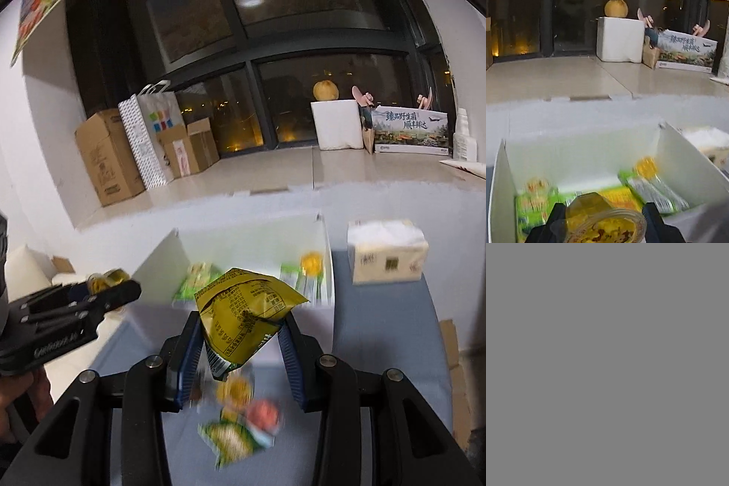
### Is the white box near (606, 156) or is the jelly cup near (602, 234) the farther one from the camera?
the white box

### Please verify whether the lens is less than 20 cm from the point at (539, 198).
no

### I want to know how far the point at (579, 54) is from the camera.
92.5 cm

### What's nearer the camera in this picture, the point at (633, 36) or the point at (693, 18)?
the point at (633, 36)

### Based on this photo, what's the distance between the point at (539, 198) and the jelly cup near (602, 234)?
26.0 cm

